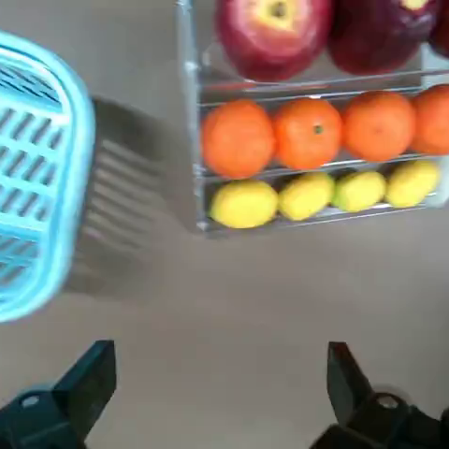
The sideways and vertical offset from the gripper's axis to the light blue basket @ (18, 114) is 10.6 in to the left and 6.1 in up.
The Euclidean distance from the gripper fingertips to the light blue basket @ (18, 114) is 17.0 in.
